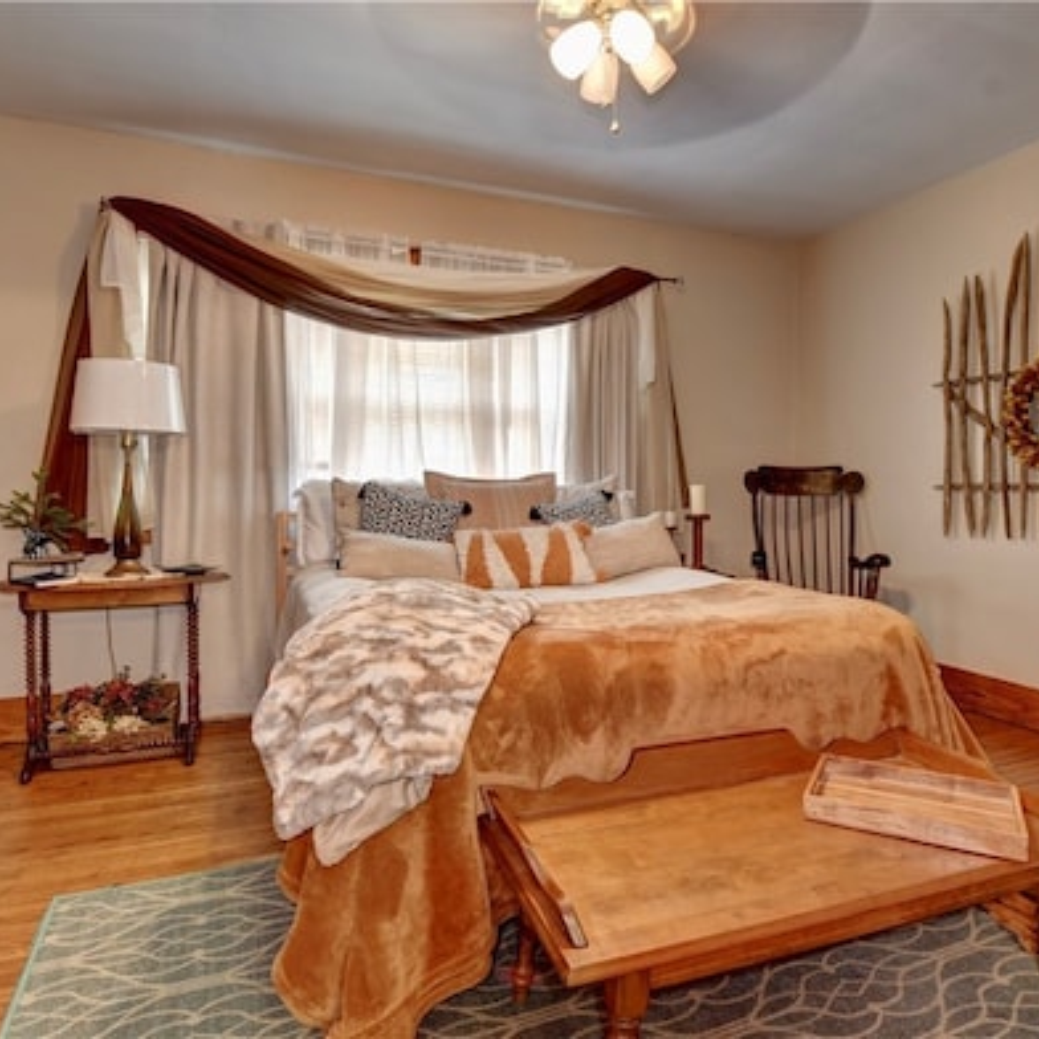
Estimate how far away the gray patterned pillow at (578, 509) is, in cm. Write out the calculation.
Edge pixels: (531, 512), (613, 506)
True span ≈ 37.0 cm
Span in the image = √((613 − 531)² + (512 − 506)²) = 82 px
Focal length ≈ 780 px
Depth = focal length × true span / span in the image = 780 × 37.0 / 82 = 352.0 cm
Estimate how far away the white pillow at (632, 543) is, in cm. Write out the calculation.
Edge pixels: (588, 557), (673, 538)
True span ≈ 35.9 cm
Span in the image = √((673 − 588)² + (557 − 538)²) = 87 px
Depth = focal length × true span / span in the image = 780 × 35.9 / 87 = 321.9 cm
